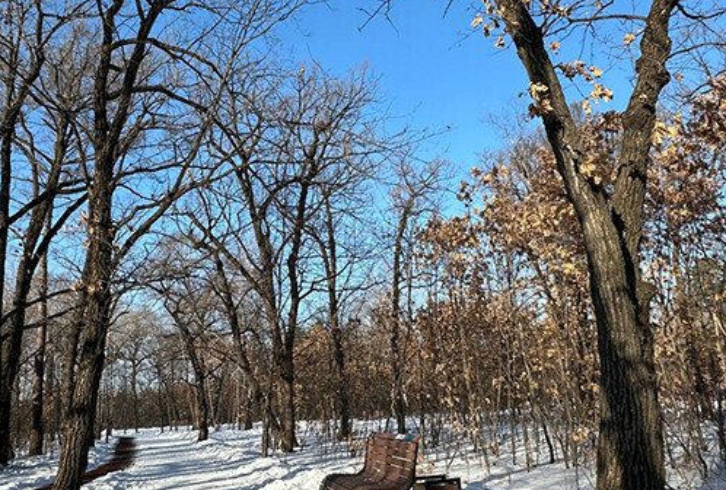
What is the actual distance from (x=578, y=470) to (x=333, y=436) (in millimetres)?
13093

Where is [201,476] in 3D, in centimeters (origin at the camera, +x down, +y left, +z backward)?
(554, 396, -1456)

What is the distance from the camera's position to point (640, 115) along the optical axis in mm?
6444

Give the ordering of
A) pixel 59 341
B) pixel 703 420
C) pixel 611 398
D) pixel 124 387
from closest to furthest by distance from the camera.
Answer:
pixel 611 398
pixel 703 420
pixel 59 341
pixel 124 387

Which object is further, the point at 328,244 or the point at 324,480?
the point at 328,244

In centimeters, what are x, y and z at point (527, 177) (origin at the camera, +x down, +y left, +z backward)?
(-135, -306, -1230)

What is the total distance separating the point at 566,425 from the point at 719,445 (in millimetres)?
2046

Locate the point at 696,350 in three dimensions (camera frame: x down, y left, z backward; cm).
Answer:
(153, -485, -1011)

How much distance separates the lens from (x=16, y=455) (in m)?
22.1

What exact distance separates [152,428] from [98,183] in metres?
65.2

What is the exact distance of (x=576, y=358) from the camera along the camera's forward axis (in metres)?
11.2

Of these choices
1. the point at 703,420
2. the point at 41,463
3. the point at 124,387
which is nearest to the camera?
the point at 703,420

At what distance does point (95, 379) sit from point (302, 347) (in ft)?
62.6

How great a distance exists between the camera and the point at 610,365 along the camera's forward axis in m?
5.97

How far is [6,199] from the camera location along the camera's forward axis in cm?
1354

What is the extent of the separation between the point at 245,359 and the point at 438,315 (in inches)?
267

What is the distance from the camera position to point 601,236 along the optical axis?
6.17 metres

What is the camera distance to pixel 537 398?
11.7 metres

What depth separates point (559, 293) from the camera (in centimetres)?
1092

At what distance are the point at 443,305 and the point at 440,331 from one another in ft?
2.54

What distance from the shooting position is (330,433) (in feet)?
76.1

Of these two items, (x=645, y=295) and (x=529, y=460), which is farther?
(x=529, y=460)

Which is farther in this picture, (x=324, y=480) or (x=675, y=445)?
(x=675, y=445)
